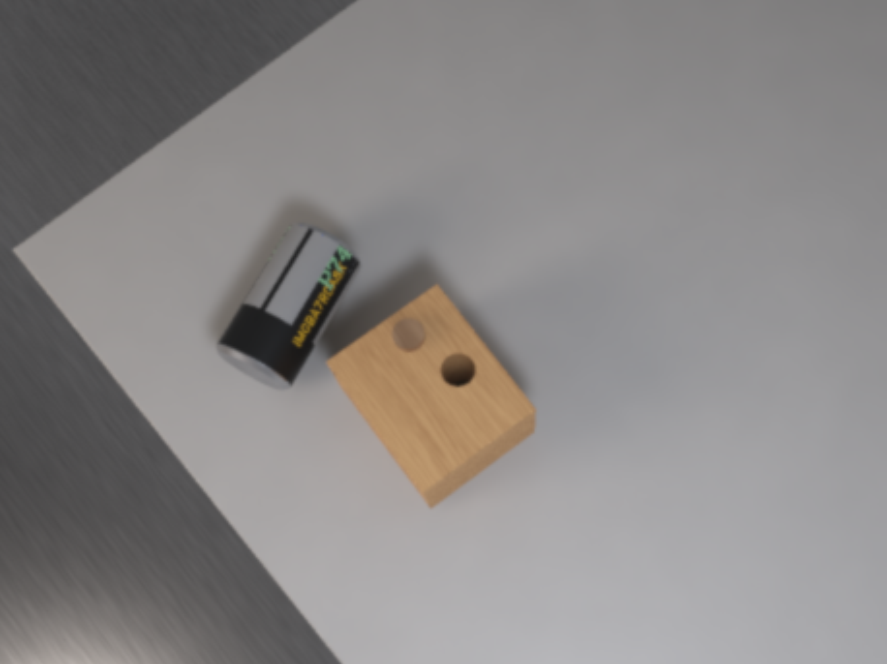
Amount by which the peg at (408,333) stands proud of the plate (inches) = 0.3 in
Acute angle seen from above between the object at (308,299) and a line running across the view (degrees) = 62 deg
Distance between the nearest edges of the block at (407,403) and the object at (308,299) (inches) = 1.1 in
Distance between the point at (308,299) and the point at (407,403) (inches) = 4.7 in
